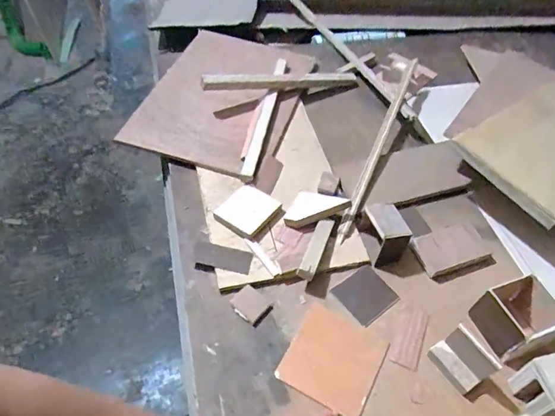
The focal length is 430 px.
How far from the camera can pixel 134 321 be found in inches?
57.63

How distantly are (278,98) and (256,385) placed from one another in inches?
19.12

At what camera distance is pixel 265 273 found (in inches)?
22.87

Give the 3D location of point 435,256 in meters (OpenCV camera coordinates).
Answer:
(0.227, 0.070, 0.621)

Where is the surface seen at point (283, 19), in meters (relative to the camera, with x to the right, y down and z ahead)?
(0.015, -0.465, 1.065)

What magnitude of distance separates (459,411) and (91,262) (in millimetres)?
1369

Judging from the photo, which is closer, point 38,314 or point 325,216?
point 325,216

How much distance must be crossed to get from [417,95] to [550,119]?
239 mm

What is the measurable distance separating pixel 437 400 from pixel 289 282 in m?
0.229

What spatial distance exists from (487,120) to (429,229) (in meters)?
0.202

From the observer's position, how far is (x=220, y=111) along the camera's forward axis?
2.475 ft

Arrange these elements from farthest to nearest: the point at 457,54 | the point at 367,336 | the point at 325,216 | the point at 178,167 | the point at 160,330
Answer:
the point at 160,330 > the point at 457,54 > the point at 178,167 > the point at 325,216 > the point at 367,336

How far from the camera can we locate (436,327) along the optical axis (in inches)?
22.35

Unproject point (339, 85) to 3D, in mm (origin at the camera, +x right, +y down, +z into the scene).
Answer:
(122, -240, 850)

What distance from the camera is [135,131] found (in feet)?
2.367

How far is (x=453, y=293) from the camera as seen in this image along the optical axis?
0.597 meters

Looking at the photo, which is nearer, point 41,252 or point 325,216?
point 325,216

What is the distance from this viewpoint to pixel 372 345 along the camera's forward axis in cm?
54.9

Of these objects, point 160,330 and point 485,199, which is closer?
point 485,199

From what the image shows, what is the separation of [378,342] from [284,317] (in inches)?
4.87

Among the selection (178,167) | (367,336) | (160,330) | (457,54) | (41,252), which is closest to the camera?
(367,336)

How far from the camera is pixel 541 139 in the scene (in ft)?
2.168

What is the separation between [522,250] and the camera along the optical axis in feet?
2.106
